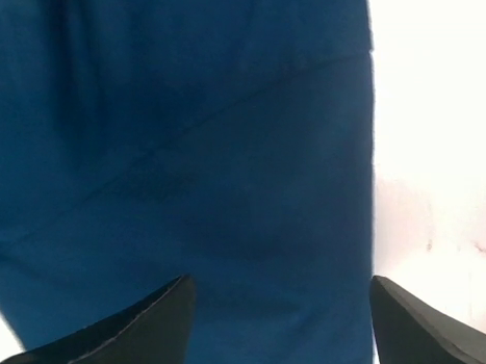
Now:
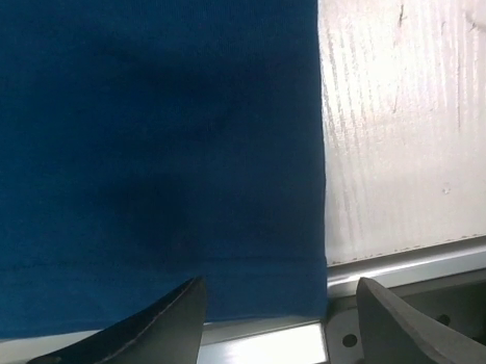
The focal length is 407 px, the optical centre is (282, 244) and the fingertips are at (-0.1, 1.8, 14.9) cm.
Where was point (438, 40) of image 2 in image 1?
[456, 259]
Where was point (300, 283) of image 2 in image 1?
out of view
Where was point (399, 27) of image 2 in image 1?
[428, 252]
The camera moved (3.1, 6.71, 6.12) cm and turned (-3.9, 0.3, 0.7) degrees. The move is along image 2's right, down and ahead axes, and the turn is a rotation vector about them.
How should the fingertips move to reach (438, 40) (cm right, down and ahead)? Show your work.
Same point in image 1: (456, 259)
Lens distortion: small
With the camera's turn undone = (456, 259) rotated by (3.9, -0.3, -0.7) degrees = (453, 229)
Parallax in y = 229 - 40 = 189 px
Pixels from centre = 229 - 244 = -15 px
Depth = (focal length * move down - pixels from centre * move ahead) / parallax = (407 * 6.71 - (-15) * 6.12) / 189 = (2730.97 - (-91.8)) / 189 = 2822.77 / 189 = 14.9 cm
Right of the camera ≈ 5.8 cm
Down from the camera ≈ -7.6 cm
From the fingertips = (right, down, depth) - fingertips = (5.8, -7.6, 14.9) - (-0.1, 1.8, 14.9) = (5.9, -9.4, 0.0) cm
Between the fingers? no
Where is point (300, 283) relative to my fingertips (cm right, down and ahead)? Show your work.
Same point in image 1: out of view, so can't triangulate
Depth by eye ≈ 16.7 cm
Right of the camera = (x - centre x) * depth / focal length = (300 - 282) * 16.7 / 407 = 0.7 cm
Down from the camera = (y - centre y) * depth / focal length = (283 - 244) * 16.7 / 407 = 1.6 cm
From the fingertips = (right, down, depth) - fingertips = (0.7, 1.6, 16.7) - (-0.1, 1.8, 14.9) = (0.8, -0.2, 1.8) cm
Between the fingers? maybe
